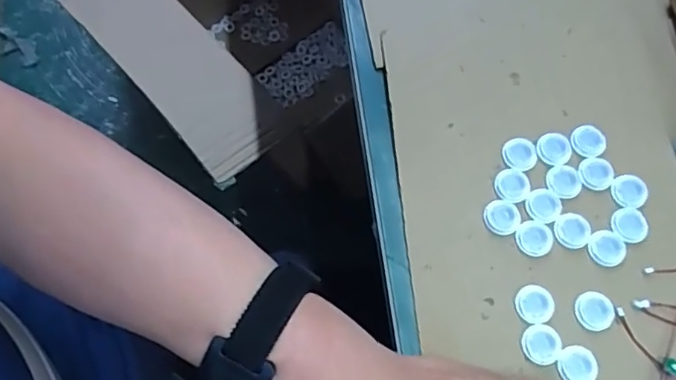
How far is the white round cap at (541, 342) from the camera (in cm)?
33.6
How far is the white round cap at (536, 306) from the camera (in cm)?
34.4
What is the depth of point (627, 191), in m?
0.371
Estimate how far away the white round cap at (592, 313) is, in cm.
34.4
